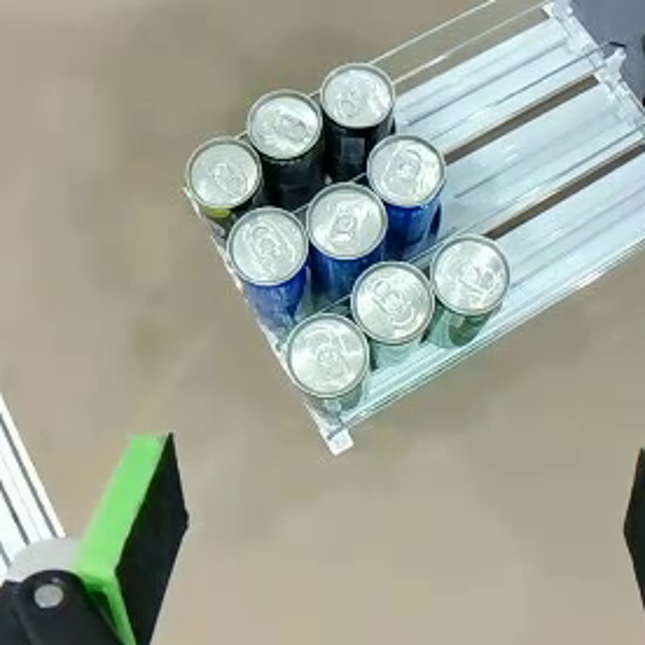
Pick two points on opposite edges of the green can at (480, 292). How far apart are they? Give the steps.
Real size ≈ 4.4 cm
Edges: (435, 291), (505, 293)
Size in the image = √((505 - 435)² + (293 - 291)²) = 70 px
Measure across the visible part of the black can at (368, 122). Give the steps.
Real size ≈ 4.7 cm
Edges: (326, 122), (393, 122)
Size in the image = 393 - 326 = 67 px
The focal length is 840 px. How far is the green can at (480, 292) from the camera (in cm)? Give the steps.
Depth = focal length × real size / size in the image = 840 × 4.4 / 70 = 52.8 cm
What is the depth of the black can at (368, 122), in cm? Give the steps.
Depth = focal length × real size / size in the image = 840 × 4.7 / 67 = 58.9 cm
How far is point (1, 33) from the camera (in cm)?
73.0
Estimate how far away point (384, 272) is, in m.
0.521
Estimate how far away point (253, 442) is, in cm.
62.5
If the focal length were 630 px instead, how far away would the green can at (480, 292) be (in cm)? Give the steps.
Depth = focal length × real size / size in the image = 630 × 4.4 / 70 = 39.6 cm
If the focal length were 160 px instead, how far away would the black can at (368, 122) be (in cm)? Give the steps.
Depth = focal length × real size / size in the image = 160 × 4.7 / 67 = 11.2 cm
